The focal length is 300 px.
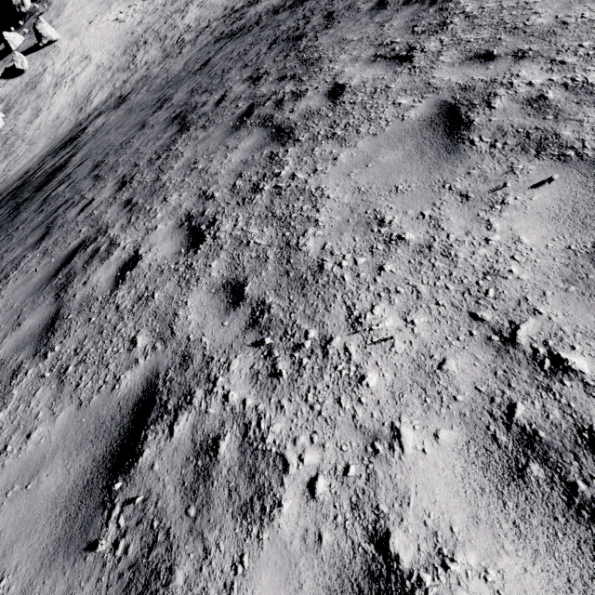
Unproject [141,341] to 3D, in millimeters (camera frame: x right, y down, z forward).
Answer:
(-1492, 423, 2850)

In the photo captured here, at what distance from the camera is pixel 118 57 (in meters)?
31.7

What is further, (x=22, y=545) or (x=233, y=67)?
(x=233, y=67)

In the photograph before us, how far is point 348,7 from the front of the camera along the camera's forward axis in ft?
25.5

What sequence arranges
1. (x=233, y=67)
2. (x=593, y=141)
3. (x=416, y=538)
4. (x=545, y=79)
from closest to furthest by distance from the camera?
(x=416, y=538), (x=593, y=141), (x=545, y=79), (x=233, y=67)

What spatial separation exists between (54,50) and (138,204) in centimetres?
5381

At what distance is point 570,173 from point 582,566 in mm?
2431

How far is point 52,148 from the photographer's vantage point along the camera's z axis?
22516 millimetres

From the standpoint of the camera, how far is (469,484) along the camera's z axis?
141 cm

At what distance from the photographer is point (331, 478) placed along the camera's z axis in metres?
1.60

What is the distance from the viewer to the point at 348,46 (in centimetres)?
579

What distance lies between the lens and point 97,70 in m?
32.0

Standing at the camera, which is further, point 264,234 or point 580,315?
point 264,234

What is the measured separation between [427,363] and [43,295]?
530 cm

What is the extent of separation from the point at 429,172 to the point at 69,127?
3397 centimetres

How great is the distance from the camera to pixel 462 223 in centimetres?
230

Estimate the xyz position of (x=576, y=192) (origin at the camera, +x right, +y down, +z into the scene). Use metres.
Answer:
(1.98, -0.74, 2.11)

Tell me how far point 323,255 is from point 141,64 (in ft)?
118

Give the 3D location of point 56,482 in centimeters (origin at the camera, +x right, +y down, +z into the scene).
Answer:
(-180, 139, 222)

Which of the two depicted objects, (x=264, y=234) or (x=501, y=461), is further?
(x=264, y=234)

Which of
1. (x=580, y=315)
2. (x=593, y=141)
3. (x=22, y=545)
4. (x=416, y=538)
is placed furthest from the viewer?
(x=593, y=141)

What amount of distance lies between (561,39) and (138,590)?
19.6ft

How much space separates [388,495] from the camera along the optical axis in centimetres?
148
